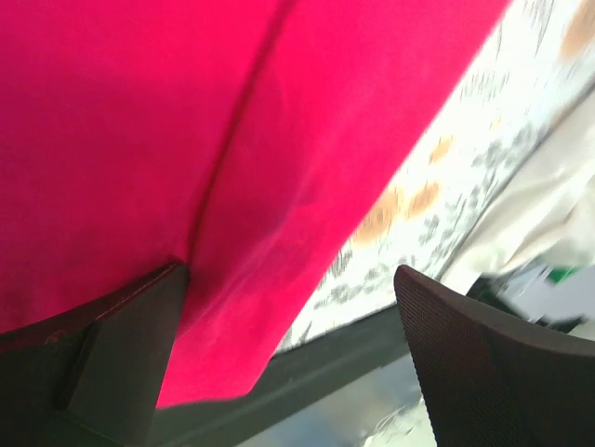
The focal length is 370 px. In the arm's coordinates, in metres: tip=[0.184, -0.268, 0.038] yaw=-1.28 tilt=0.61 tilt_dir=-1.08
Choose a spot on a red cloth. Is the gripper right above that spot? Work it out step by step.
Red cloth: pixel (221, 135)
Going straight down, the gripper lands at: (267, 248)
Error right in the image ≈ -0.010 m
Error up in the image ≈ 0.053 m
Image right, in the arm's axes = (cos(yaw), sin(yaw)) = (cos(-1.28), sin(-1.28)) = (0.287, -0.958)
Image up, in the arm's axes = (-sin(yaw), cos(yaw)) = (0.958, 0.287)
Move = error right × image right + error up × image up = -0.010 × (0.287, -0.958) + 0.053 × (0.958, 0.287) = (0.048, 0.025) m
Target = tip + move = (0.184, -0.268) + (0.048, 0.025) = (0.232, -0.243) m
Distance to move = √(0.048² + 0.025²) = 0.054 m
Lined up (within 0.02 m)? 0.054 ≥ 0.02, so no
